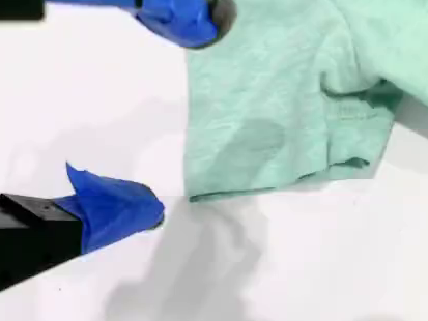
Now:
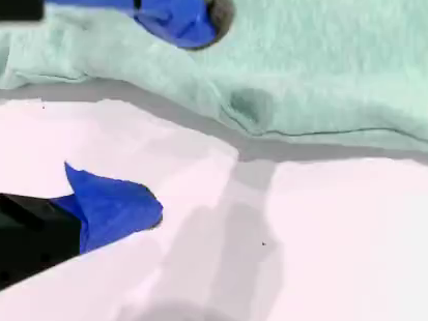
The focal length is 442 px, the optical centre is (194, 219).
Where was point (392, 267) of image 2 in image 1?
out of view
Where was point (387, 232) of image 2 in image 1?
out of view
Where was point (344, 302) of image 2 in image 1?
out of view
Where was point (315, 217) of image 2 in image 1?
out of view
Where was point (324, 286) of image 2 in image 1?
out of view
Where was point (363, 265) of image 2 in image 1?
out of view
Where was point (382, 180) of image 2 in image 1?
out of view
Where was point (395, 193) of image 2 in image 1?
out of view
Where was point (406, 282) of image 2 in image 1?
out of view
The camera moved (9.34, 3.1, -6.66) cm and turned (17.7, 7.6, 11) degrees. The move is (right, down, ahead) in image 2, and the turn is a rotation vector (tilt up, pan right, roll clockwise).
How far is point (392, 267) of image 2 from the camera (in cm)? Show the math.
Match in image 1: out of view, so can't triangulate
Estimated depth ≈ 13.5 cm
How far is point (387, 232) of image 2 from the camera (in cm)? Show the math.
Match in image 1: out of view, so can't triangulate
Estimated depth ≈ 13.8 cm
